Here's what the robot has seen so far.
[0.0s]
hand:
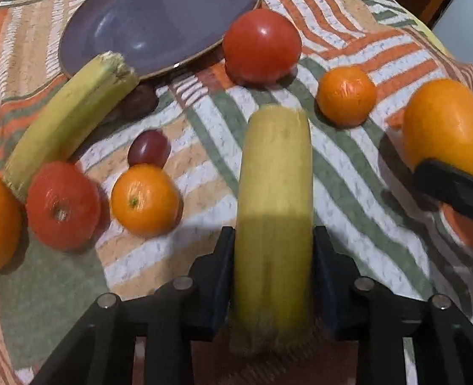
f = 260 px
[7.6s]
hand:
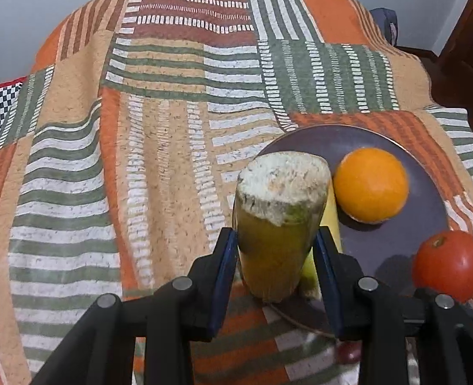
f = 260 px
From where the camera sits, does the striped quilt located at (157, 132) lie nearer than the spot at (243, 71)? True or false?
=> True
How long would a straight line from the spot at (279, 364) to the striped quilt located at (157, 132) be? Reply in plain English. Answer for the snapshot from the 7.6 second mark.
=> My estimate is 8.6 in.
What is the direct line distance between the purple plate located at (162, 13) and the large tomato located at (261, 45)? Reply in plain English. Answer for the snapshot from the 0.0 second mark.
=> About 4.5 in, straight-line.
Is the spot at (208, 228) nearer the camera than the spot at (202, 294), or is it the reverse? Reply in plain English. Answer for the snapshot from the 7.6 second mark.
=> The spot at (202, 294) is closer.
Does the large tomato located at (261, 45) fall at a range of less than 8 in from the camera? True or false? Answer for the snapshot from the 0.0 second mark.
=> True
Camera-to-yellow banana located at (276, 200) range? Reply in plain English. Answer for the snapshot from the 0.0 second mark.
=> 3.8 in, roughly.
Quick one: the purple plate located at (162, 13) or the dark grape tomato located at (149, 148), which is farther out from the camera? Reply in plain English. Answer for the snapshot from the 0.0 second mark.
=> The purple plate, by depth.
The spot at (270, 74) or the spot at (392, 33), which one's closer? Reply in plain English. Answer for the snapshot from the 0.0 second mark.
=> It looks like the spot at (270, 74) is nearer.
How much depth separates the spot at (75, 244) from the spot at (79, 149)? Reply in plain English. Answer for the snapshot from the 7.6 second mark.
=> 1.4 in more distance.
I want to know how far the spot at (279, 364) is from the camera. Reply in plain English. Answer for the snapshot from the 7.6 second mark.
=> Estimated at 5.9 in.
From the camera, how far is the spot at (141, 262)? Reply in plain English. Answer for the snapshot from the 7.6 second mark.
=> Roughly 6.7 in.
